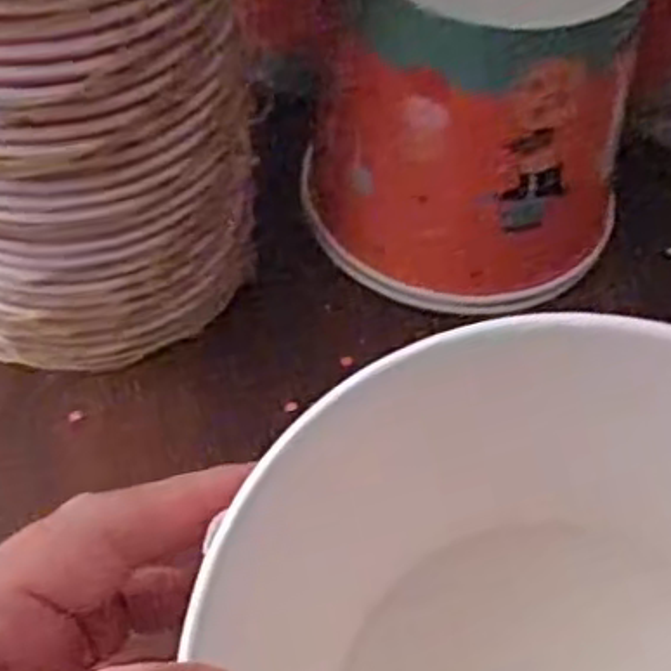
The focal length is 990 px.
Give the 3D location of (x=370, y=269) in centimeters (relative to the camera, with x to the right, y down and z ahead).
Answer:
(1.8, -3.1, 50.7)

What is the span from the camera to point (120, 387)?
0.464 metres

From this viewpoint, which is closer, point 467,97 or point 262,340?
point 467,97

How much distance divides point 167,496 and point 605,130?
1.059ft

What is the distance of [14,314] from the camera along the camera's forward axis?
0.458m

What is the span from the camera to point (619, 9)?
429 millimetres

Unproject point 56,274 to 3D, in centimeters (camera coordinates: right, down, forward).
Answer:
(-11.9, -2.4, 44.2)

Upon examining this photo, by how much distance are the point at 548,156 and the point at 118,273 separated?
195 mm

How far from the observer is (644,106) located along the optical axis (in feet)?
1.877

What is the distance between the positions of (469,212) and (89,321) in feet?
0.582

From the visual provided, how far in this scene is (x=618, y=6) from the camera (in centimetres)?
42.8

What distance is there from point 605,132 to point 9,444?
301 millimetres

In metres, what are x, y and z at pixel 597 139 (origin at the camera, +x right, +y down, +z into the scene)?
(0.118, -0.086, 0.466)

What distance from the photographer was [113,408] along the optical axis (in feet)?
1.501

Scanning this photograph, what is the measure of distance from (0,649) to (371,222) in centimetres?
33.5

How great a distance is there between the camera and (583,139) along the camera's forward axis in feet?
1.509

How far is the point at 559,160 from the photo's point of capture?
45.9 centimetres

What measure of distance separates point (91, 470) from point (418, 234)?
0.186 meters

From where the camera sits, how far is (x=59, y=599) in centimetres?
19.7
